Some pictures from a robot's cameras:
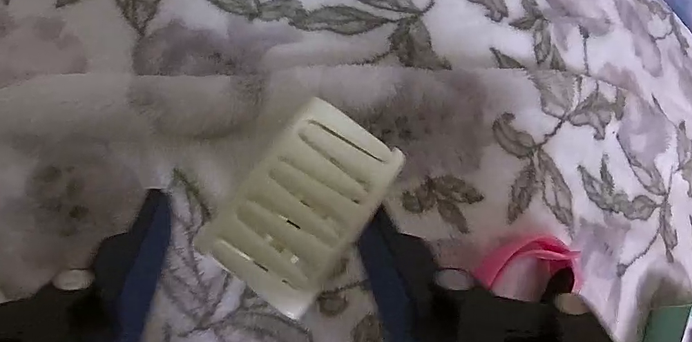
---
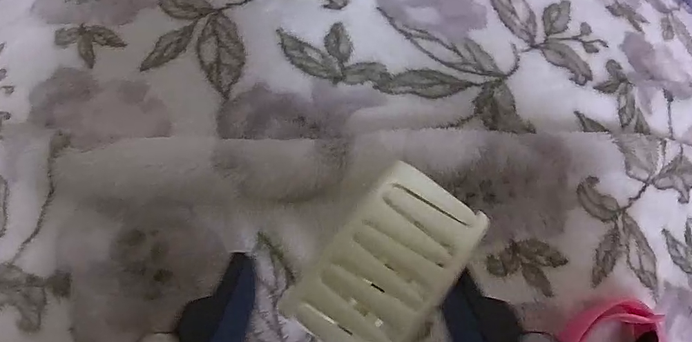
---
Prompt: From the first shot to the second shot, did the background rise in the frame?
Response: no

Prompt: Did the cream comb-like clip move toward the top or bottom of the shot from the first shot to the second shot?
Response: bottom

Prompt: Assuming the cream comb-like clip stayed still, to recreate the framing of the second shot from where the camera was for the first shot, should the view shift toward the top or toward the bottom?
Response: toward the top

